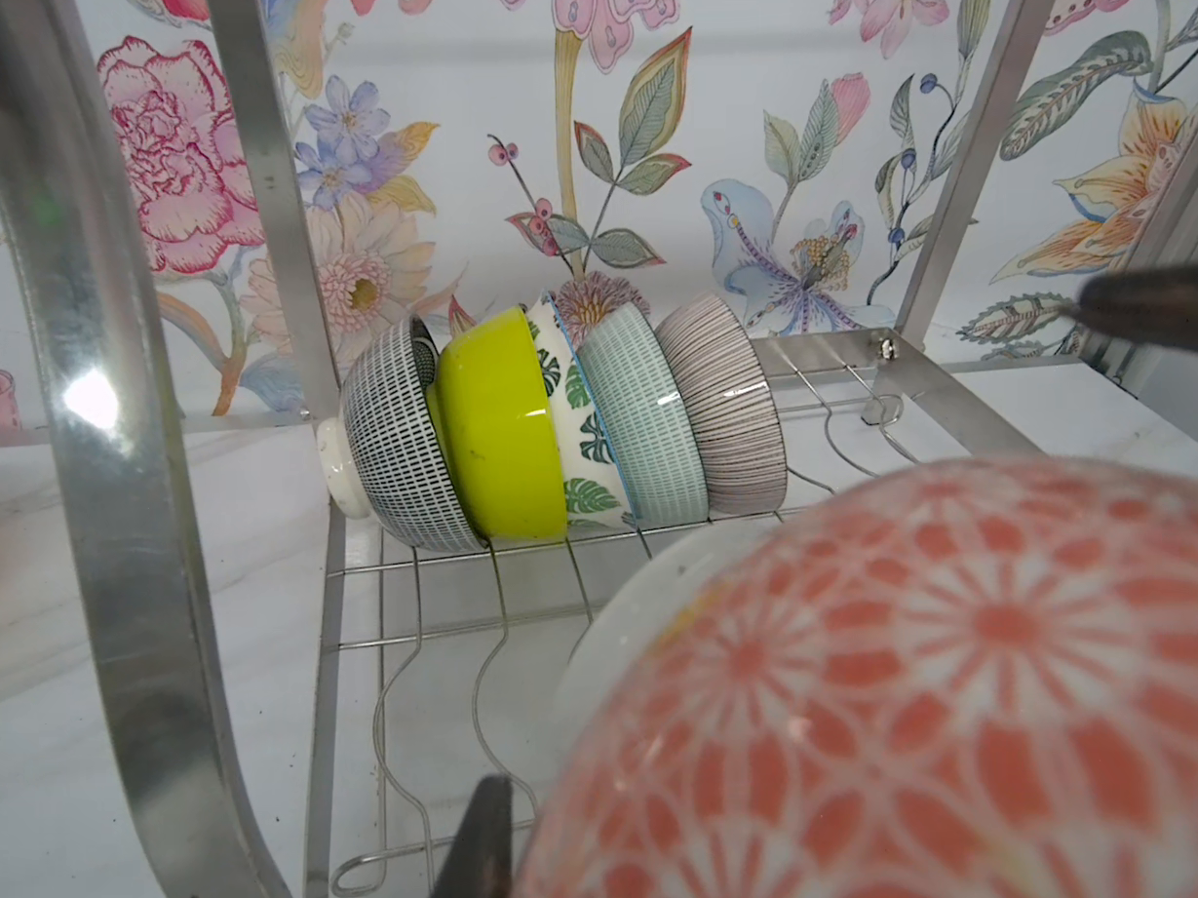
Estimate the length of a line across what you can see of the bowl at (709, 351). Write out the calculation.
Physical span ≈ 3.7 cm
Edge pixels: (689, 418), (769, 392)
Span in pixels = √((769 - 689)² + (418 - 392)²) = 84 px
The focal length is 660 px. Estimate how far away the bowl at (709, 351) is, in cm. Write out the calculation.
Depth = focal length × physical span / span in pixels = 660 × 3.7 / 84 = 29.1 cm
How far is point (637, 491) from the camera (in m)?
0.297
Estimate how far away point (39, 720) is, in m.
0.296
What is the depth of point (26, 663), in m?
0.317
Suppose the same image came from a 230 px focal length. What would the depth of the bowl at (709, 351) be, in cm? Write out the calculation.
Depth = focal length × physical span / span in pixels = 230 × 3.7 / 84 = 10.1 cm
